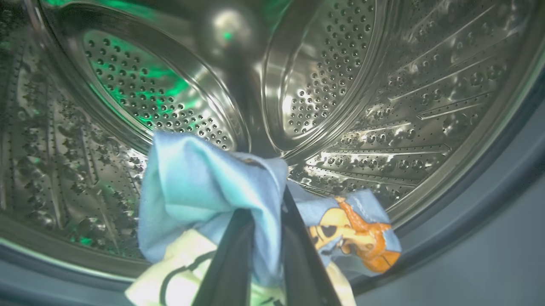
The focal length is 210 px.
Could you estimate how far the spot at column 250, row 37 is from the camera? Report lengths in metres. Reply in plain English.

It's 0.321 metres away.

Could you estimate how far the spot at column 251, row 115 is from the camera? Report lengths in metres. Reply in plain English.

It's 0.400 metres away.

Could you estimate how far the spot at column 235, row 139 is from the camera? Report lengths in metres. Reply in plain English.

It's 0.420 metres away.

